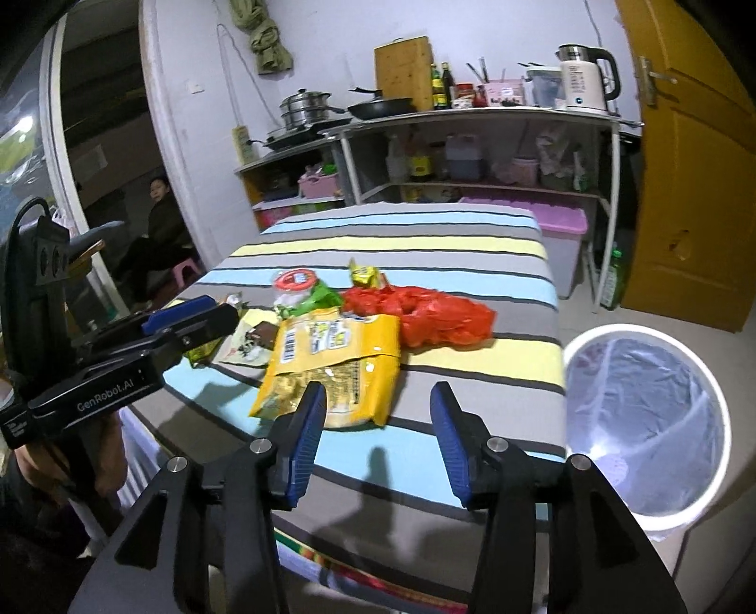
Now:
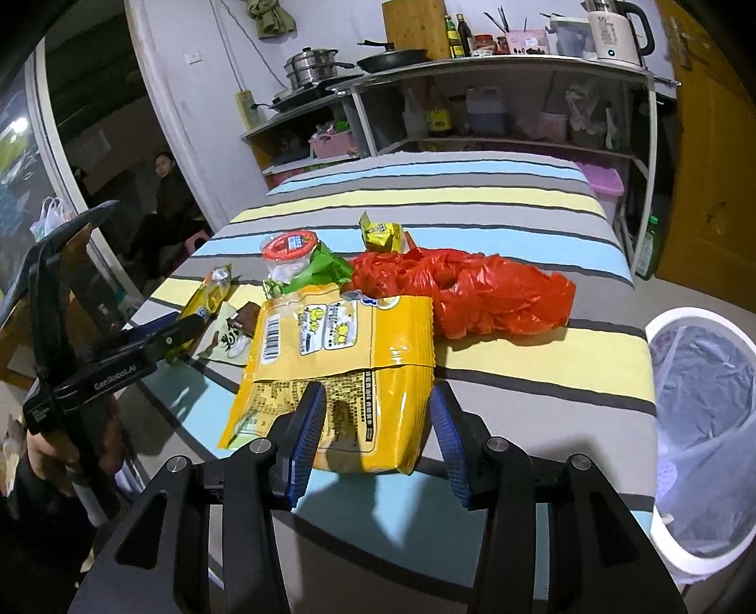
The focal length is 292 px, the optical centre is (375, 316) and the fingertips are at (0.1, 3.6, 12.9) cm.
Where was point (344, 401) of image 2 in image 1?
[340, 381]
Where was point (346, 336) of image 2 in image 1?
[343, 340]
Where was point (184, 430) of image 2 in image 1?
[209, 413]
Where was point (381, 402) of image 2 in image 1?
[364, 379]
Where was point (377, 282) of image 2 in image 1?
[363, 308]
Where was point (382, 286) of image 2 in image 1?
[366, 311]
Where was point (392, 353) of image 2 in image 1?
[373, 349]
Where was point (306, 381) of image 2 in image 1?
[314, 371]
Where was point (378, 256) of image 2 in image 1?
[363, 290]
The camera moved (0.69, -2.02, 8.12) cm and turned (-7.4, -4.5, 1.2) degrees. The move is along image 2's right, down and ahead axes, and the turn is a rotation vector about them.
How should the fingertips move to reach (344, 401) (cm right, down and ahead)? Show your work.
In image 1: (340, 381)
Lens distortion: small
With the camera's turn undone = (340, 381) rotated by (7.4, 4.5, -1.2) degrees = (365, 342)
Disparity in y = 342 − 401 = -59 px
Pixels from centre = 342 − 316 = 26 px
Depth = (focal length × move down − pixels from centre × move ahead) ÷ disparity = (292 × (-2.02) − 26 × 8.12) ÷ (-59) = (-589.84 − 211.12) ÷ (-59) = -800.96 ÷ (-59) = 13.6 cm
Right of the camera ≈ -1.5 cm
Down from the camera ≈ 4.1 cm
Offset = (right, down, depth) − fingertips = (-1.5, 4.1, 13.6) − (0.1, 3.6, 12.9) = (-1.6, 0.5, 0.7) cm
Would closing now pinch that exact spot? maybe
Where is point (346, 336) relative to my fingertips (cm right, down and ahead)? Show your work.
In image 1: (343, 340)
Lens distortion: small
With the camera's turn undone = (343, 340) rotated by (7.4, 4.5, -1.2) degrees = (366, 303)
Disparity in y = 303 − 336 = -33 px
Pixels from centre = 303 − 316 = -13 px
Depth = (focal length × move down − pixels from centre × move ahead) ÷ disparity = (292 × (-2.02) − (-13) × 8.12) ÷ (-33) = (-589.84 − (-105.56)) ÷ (-33) = -484.28 ÷ (-33) = 14.7 cm
Right of the camera = (x − centre x) × depth ÷ focal length = (346 − 375) × 14.7 ÷ 292 = -1.5 cm
Down from the camera = (y − centre y) × depth ÷ focal length = (336 − 316) × 14.7 ÷ 292 = 1.0 cm
Offset = (right, down, depth) − fingertips = (-1.5, 1.0, 14.7) − (0.1, 3.6, 12.9) = (-1.6, -2.6, 1.8) cm
Would closing now pinch that exact spot? no
